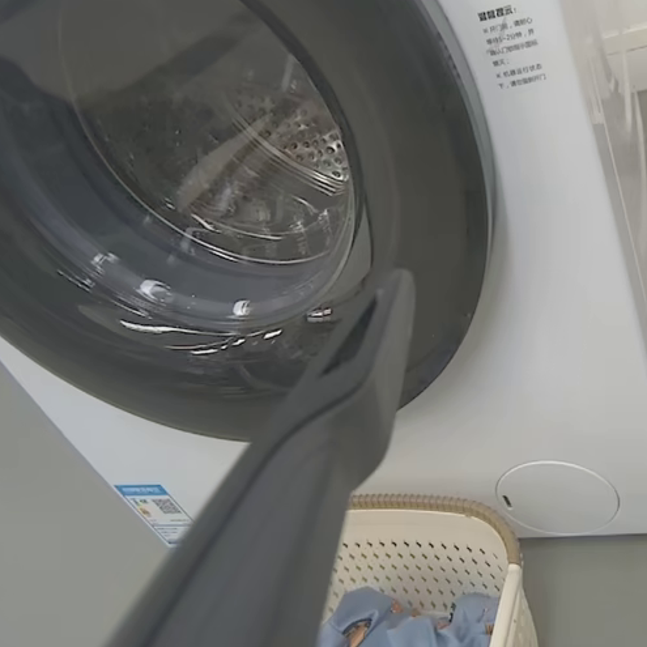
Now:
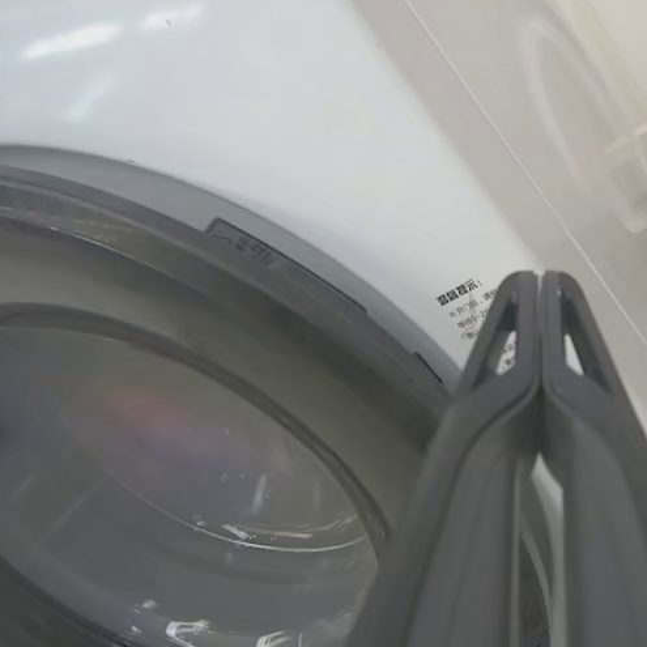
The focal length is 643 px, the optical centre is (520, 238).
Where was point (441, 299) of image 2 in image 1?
[481, 15]
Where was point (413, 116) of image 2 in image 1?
out of view
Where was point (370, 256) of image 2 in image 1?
out of view
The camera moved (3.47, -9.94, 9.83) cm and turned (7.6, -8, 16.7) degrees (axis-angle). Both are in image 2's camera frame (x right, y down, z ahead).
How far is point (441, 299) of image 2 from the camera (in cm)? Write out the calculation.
In image 1: (481, 15)
Lens distortion: small
With the camera's turn undone = (481, 15) rotated by (-7.6, 8, -16.7) degrees = (522, 114)
Shift in y = 114 - 299 = -185 px
Pixels from centre = 114 - 238 = -124 px
Depth = (focal length * move down - pixels from centre * move ahead) / shift = (643 * (-9.94) - (-124) * 9.83) / (-185) = (-6391.42 - (-1218.92)) / (-185) = -5172.5 / (-185) = 28.0 cm
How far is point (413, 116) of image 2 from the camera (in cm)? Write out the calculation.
In image 1: out of view, so can't triangulate
Estimated depth: about 24.4 cm
